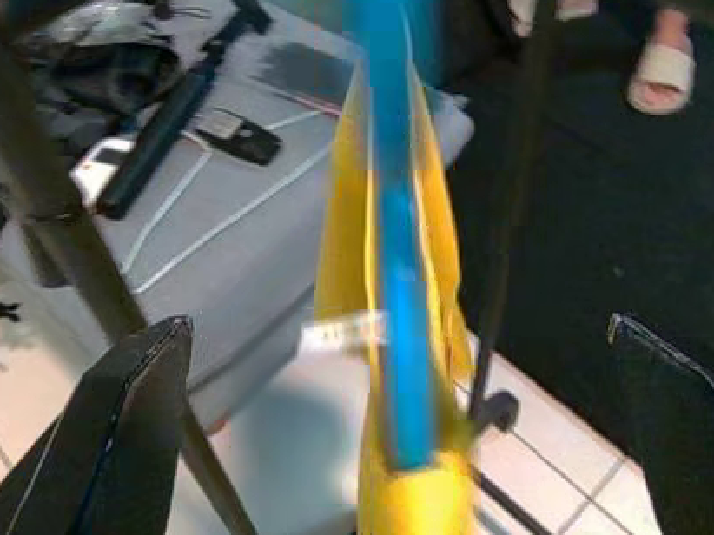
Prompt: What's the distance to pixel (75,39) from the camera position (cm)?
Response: 80 cm

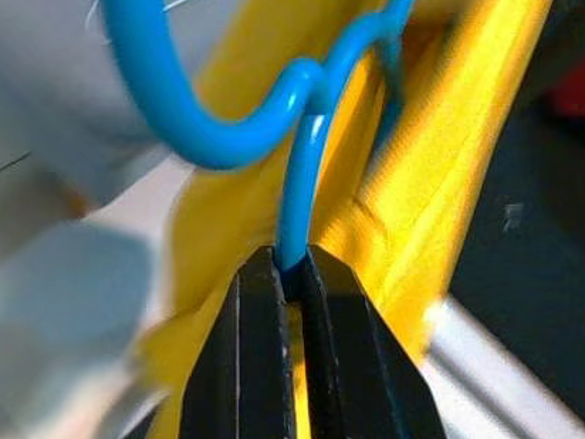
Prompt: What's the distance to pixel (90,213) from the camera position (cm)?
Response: 88 cm

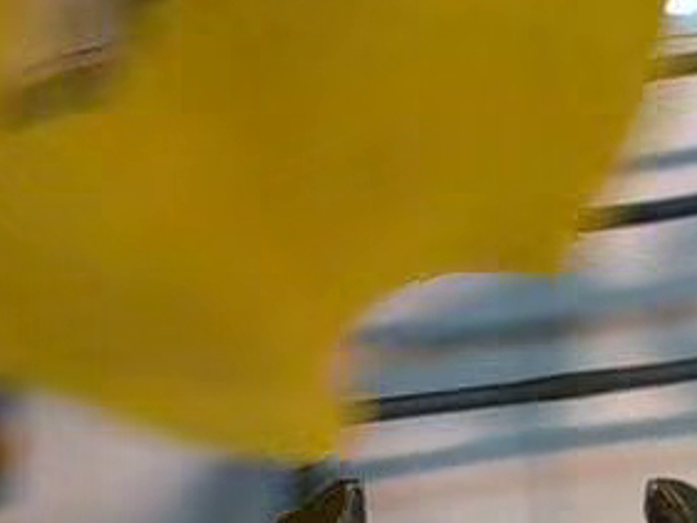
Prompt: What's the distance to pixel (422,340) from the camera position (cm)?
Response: 79 cm

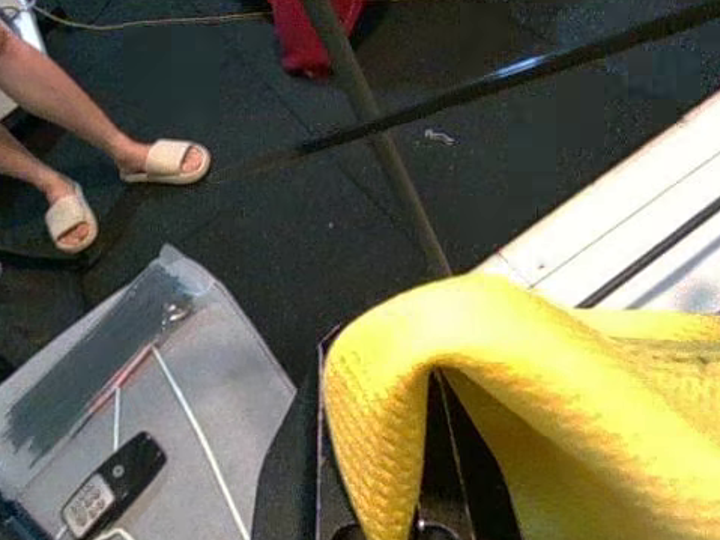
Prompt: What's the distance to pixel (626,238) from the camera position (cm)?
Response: 94 cm

